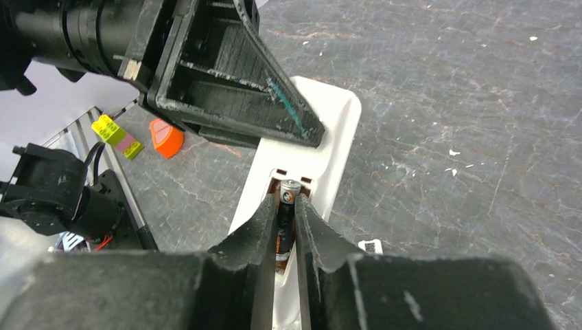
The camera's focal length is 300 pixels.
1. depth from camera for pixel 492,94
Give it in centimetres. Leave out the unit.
36.1
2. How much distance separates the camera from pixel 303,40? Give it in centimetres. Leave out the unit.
52.5
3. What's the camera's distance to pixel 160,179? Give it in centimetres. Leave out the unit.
46.0
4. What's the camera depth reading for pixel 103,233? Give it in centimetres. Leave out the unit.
41.1
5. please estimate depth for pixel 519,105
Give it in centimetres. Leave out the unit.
34.3
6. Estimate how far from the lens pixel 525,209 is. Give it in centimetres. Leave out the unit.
28.8
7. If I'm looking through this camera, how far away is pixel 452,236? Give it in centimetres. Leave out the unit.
29.6
